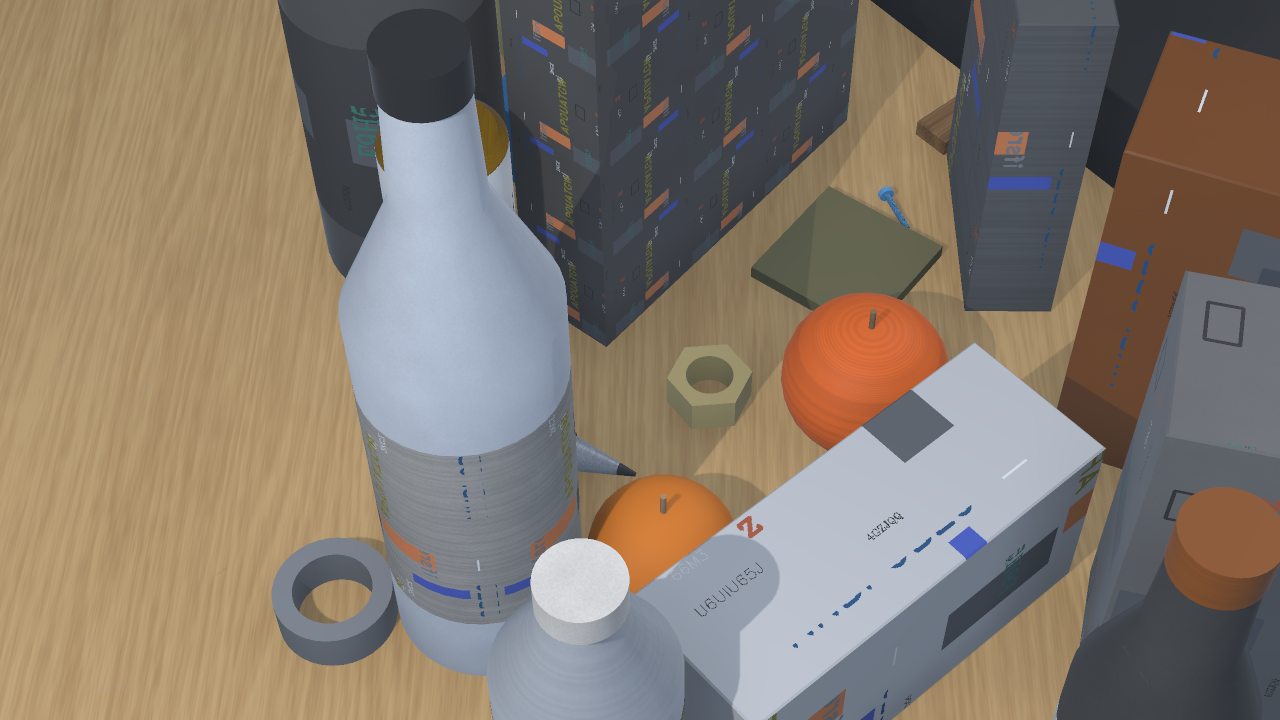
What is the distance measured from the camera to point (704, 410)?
84.4cm

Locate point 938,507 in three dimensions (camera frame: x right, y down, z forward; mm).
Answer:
(109, 54, 722)

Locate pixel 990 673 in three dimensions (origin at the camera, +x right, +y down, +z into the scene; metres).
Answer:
(0.138, 0.124, 0.779)

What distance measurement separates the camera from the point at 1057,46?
0.765m

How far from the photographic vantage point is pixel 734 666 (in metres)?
0.682

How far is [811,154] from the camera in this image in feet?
3.132

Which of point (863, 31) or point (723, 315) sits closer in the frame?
point (723, 315)

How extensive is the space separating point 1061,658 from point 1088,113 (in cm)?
21.8

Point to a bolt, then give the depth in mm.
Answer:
(887, 197), 931 mm

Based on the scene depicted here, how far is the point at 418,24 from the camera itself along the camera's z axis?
57.3 cm

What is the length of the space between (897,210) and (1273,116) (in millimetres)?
238

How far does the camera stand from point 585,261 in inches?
33.30

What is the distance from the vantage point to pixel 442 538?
0.705 m

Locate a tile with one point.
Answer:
(844, 254)

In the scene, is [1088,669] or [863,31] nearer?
[1088,669]

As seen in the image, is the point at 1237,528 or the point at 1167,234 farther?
the point at 1167,234

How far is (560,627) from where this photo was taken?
0.594 meters

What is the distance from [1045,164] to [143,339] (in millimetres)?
403

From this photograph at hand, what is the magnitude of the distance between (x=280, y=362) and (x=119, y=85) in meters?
0.203
